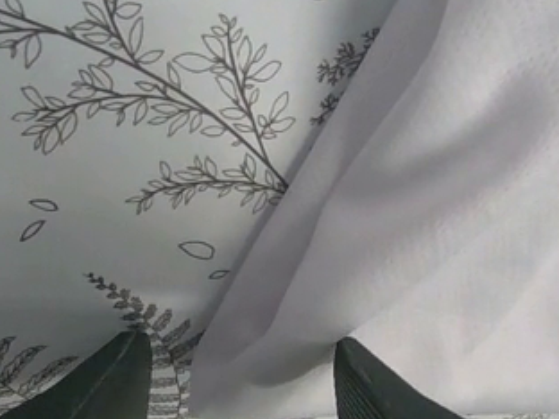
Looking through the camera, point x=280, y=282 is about 152 mm away.
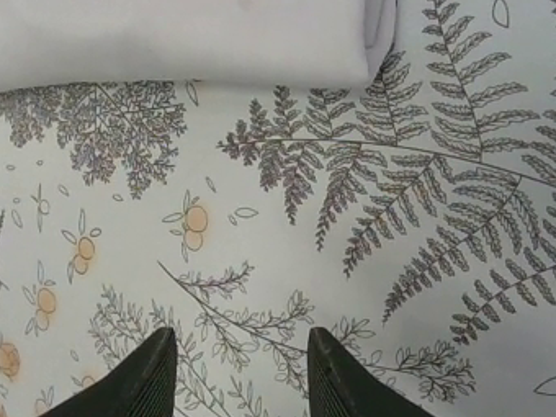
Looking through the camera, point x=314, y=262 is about 206 mm away.
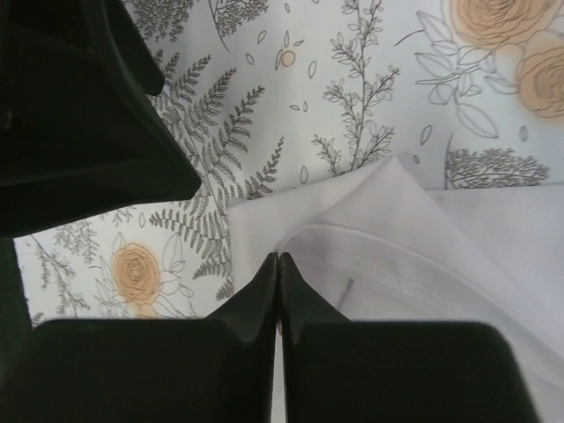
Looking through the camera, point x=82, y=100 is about 88 mm away.
